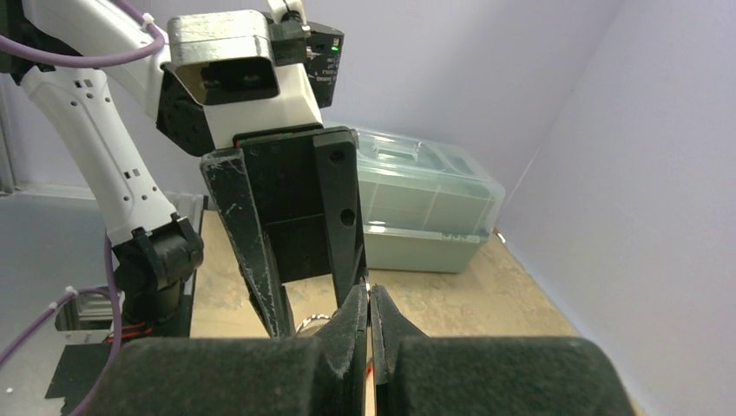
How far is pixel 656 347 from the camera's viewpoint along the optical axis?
64.7 cm

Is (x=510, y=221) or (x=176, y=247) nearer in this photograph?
(x=176, y=247)

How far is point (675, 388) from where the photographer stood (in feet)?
2.02

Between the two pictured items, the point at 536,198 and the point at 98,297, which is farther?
the point at 536,198

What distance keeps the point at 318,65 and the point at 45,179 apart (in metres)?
0.66

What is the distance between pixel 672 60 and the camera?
0.67 m

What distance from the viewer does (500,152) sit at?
90.4 cm

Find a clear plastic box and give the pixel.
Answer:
[425,204]

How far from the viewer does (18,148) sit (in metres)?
0.60

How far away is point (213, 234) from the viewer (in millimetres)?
684

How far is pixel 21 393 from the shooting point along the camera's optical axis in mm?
389

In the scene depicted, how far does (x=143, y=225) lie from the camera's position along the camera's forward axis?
1.379 feet

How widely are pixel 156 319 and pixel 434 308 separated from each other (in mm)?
444

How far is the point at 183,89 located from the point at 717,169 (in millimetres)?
758

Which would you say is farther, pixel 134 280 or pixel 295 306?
pixel 295 306

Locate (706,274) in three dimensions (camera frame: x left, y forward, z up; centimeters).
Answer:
(-52.7, 59.1, -9.7)

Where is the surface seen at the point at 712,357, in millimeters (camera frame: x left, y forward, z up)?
(-521, 576, -224)

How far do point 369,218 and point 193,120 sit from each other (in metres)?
0.38
